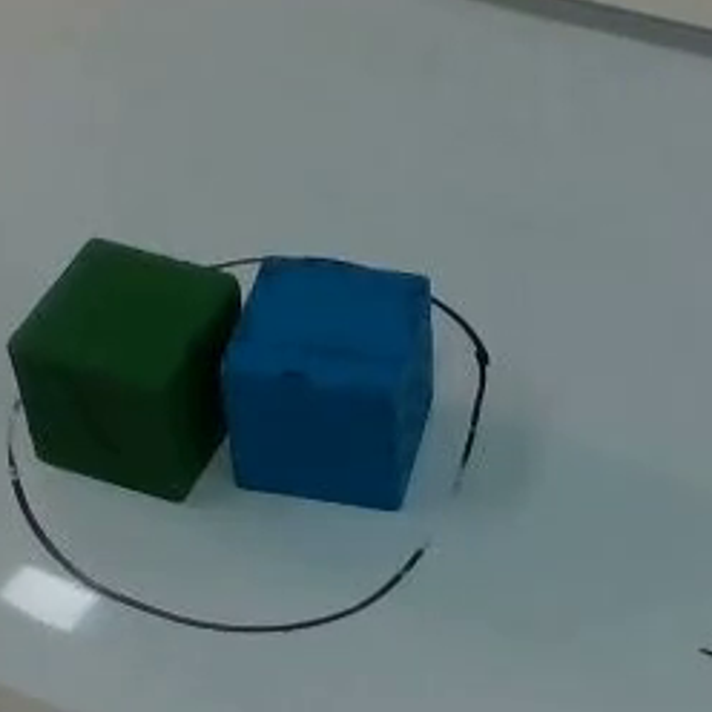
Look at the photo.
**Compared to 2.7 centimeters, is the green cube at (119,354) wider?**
Yep

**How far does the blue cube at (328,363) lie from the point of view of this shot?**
47.5 centimeters

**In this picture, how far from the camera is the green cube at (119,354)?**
48.3 centimeters

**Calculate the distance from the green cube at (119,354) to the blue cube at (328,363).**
5.9 centimeters

